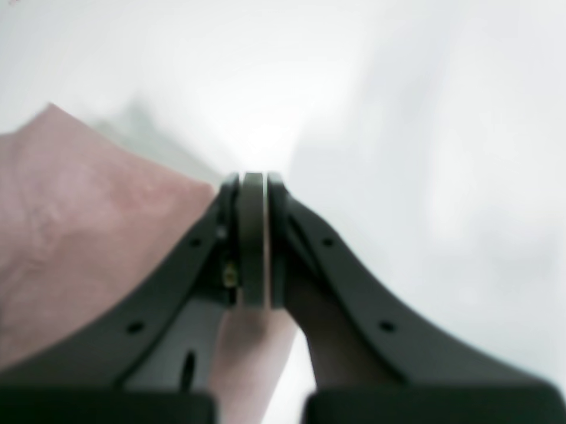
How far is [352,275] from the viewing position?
0.073 m

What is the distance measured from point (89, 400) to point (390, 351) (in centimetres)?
4.4

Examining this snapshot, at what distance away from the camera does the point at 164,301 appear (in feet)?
0.210

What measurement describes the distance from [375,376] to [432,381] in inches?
0.42

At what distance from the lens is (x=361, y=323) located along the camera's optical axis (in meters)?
0.060

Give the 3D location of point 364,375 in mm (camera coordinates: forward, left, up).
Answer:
(61, -15, -30)

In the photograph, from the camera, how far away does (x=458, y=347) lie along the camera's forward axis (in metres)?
0.056

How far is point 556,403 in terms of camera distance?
4.3cm

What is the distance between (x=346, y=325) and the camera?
6.4 centimetres

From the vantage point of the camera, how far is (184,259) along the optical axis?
0.251 feet

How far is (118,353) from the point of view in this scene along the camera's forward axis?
0.168 feet

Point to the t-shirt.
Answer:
(61, 223)

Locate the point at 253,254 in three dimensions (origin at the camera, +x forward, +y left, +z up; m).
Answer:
(0.092, 0.009, -0.012)
